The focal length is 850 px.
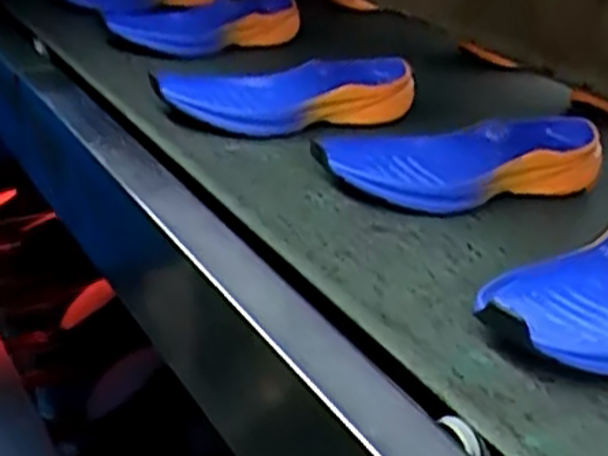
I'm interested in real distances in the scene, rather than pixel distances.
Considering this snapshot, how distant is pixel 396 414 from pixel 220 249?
0.596 feet

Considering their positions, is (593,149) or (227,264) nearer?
(227,264)

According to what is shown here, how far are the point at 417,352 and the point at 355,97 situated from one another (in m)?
0.376

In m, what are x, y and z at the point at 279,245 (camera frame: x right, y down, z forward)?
(-0.016, 0.011, 0.559)

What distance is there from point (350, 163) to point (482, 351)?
0.226 m

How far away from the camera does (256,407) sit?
1368 mm

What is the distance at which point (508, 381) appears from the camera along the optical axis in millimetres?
446

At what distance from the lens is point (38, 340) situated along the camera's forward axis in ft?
4.214

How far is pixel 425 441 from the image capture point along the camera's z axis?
39.0 centimetres

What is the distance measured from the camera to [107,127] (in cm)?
68.3

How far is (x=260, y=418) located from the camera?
1.376 metres

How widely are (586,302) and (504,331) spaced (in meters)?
0.075

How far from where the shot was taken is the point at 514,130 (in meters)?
0.726

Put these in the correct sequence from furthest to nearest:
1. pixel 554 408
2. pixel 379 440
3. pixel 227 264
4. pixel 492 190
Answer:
pixel 492 190 > pixel 227 264 > pixel 554 408 > pixel 379 440

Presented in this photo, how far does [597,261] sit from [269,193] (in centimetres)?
23.5

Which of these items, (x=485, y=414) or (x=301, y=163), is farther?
(x=301, y=163)

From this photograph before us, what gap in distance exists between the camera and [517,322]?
0.430 metres

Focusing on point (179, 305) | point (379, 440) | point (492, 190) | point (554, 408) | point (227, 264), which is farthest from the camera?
point (179, 305)

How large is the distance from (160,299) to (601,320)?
845 millimetres

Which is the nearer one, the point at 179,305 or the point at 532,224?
the point at 532,224

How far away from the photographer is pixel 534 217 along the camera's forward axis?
659 millimetres

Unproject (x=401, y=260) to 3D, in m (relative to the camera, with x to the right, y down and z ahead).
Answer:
(0.063, 0.021, 0.548)

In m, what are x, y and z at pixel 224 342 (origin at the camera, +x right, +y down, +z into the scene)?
(-0.121, 0.175, 1.294)
